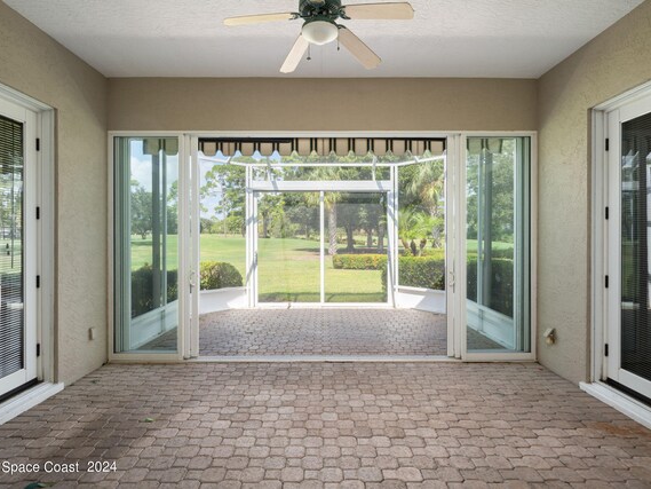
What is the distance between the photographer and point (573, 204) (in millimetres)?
3766

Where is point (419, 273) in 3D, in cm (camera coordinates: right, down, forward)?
(165, 50, 775)

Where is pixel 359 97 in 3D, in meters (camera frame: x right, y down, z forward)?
(0.34, -1.43, 4.30)

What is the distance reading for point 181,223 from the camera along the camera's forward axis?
4.31m

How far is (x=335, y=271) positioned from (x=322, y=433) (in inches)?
198

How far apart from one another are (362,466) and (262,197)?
19.3 ft

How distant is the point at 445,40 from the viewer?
3.52 m

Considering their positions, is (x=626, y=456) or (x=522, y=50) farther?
(x=522, y=50)

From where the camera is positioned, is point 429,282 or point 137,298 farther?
point 429,282

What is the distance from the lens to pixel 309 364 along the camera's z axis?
4303 mm

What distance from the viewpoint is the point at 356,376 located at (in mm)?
3969

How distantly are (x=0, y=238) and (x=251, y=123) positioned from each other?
7.48 feet

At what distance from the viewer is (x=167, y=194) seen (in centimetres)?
434

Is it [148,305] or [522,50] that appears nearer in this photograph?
[522,50]

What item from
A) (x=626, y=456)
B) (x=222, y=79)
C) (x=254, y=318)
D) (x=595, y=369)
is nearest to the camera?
(x=626, y=456)

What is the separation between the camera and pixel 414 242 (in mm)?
7800

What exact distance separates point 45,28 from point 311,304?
5.61 meters

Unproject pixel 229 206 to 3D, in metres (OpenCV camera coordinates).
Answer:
(-1.66, -0.65, 7.57)

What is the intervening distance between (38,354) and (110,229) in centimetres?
129

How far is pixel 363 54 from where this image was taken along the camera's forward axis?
2704 millimetres

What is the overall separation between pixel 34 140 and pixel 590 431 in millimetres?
4570

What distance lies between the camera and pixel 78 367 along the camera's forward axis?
3831 millimetres

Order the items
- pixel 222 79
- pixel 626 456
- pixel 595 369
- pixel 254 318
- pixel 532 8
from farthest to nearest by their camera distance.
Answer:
pixel 254 318 → pixel 222 79 → pixel 595 369 → pixel 532 8 → pixel 626 456
